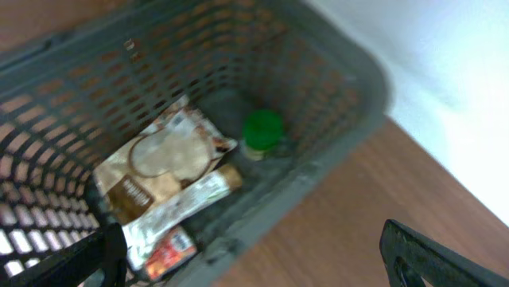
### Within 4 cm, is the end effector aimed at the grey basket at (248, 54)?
yes

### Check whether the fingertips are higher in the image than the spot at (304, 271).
yes

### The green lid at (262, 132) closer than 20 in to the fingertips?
yes

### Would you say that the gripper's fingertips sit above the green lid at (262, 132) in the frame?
no

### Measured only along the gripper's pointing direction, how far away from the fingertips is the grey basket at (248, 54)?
40.4 cm

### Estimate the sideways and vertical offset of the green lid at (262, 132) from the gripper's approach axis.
right 1.2 cm, then down 10.3 cm

